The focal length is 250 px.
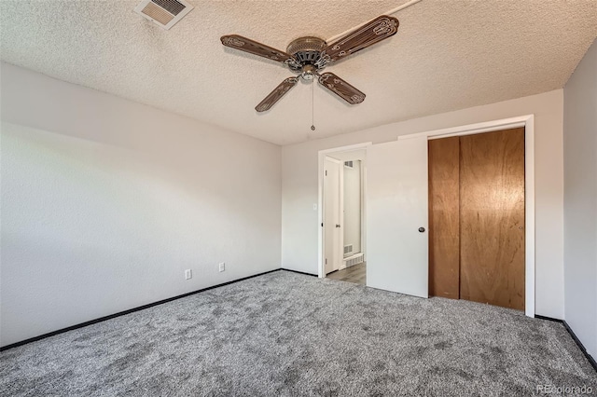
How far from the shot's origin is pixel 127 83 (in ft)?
8.11

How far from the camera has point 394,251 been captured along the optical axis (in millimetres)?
3477

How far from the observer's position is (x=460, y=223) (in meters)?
3.17

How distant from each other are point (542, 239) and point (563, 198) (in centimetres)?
46

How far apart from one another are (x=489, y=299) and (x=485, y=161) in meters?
1.65

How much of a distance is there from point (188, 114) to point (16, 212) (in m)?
1.93

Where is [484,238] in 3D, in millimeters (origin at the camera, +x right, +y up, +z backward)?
(2251, -480, -3023)

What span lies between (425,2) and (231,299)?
3.39 m

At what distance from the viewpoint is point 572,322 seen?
2.29 m

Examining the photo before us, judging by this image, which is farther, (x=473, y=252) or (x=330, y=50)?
(x=473, y=252)

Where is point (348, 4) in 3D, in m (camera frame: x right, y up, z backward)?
(0.30, 1.18, -1.51)

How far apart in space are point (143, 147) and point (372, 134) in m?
3.11

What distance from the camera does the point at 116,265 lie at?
2.71 m

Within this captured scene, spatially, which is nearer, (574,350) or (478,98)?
(574,350)

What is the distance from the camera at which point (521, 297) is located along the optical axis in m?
2.81

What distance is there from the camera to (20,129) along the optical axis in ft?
7.19

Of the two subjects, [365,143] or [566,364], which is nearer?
[566,364]

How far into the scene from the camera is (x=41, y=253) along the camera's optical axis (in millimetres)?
2266

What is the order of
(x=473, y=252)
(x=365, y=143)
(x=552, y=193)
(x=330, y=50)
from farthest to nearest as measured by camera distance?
(x=365, y=143), (x=473, y=252), (x=552, y=193), (x=330, y=50)

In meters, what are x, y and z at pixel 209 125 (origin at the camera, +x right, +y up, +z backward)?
(-1.30, 1.07, -3.65)

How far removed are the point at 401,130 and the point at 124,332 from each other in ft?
13.1

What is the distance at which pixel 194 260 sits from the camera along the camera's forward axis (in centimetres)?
343

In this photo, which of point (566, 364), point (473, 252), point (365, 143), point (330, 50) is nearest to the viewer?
point (330, 50)
